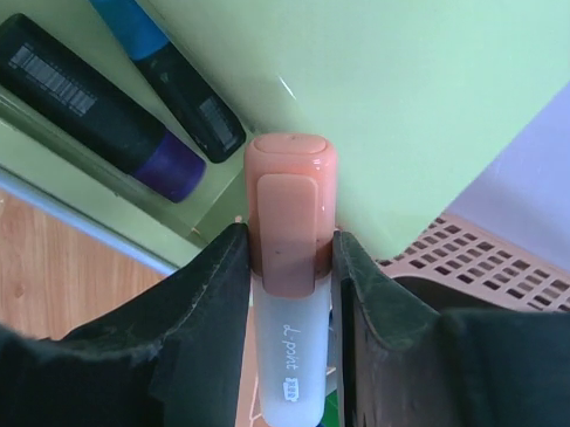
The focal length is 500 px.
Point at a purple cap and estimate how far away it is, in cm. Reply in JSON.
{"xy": [171, 171], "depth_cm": 22.8}
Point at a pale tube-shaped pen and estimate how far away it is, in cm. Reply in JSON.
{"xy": [292, 159], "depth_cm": 11.9}
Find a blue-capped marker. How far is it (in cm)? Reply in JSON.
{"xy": [203, 112], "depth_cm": 23.3}
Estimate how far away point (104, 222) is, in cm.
17.1
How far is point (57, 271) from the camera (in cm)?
32.0
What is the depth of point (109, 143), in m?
0.204
